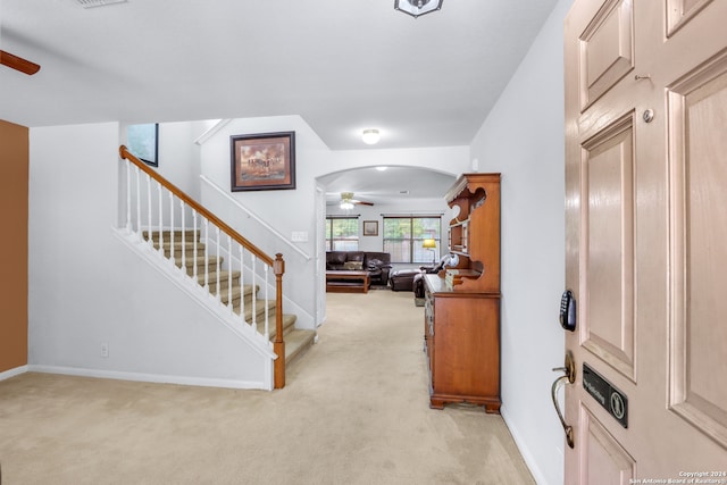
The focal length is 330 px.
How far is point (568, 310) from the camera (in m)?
0.915
